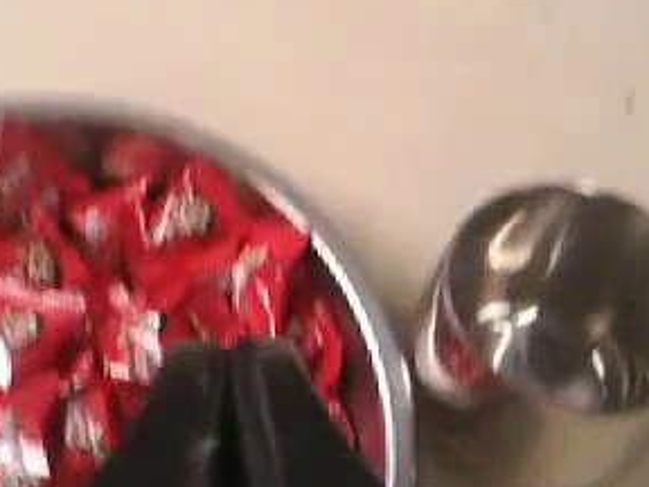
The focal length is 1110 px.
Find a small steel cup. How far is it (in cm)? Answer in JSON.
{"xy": [562, 339], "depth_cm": 32.7}
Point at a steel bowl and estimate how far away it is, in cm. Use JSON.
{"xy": [381, 377], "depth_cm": 31.2}
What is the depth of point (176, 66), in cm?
43.0
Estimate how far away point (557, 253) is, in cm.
32.0
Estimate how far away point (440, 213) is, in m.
0.387
